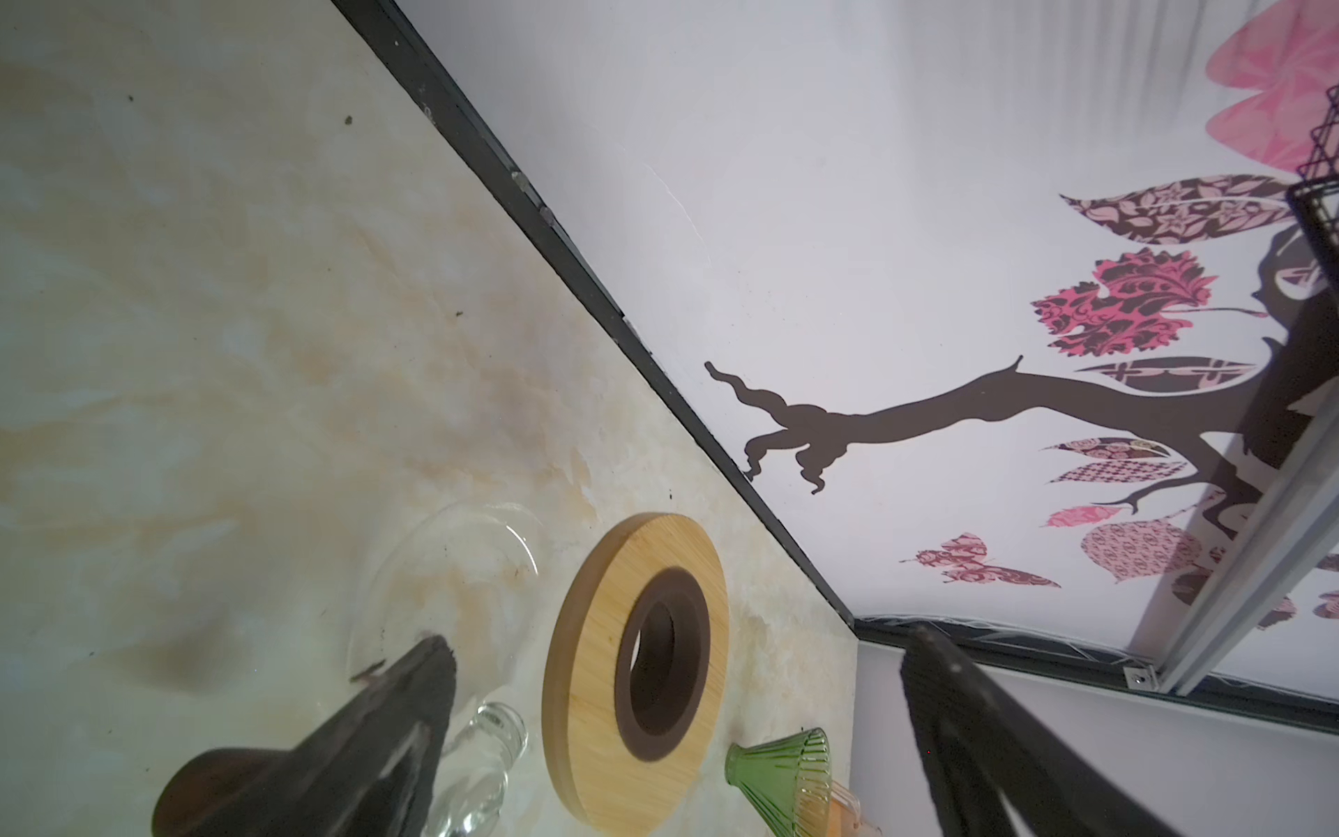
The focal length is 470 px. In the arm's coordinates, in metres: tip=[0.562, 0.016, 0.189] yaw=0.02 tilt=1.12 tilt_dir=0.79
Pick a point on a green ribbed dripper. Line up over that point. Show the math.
Green ribbed dripper: at (778, 771)
Going straight down, the gripper lands at: (314, 590)
Gap right in the image ≈ 0.337 m
Gap up in the image ≈ -0.176 m
Image right, in the arm's axes = (cos(yaw), sin(yaw)) = (cos(0.02), sin(0.02)) = (1.000, 0.020)
Image up, in the arm's axes = (-sin(yaw), cos(yaw)) = (-0.020, 1.000)
Move = gap right · image right + gap up · image up = 0.337 · (1.000, 0.020) + (-0.176) · (-0.020, 1.000) = (0.341, -0.169) m
Goal = tip + move = (0.562, 0.016) + (0.341, -0.169) = (0.903, -0.153) m
Distance to move = √(0.341² + (-0.169)²) = 0.381 m
Lined up before the move (within 0.02 m)? 0.381 ≥ 0.02, so no
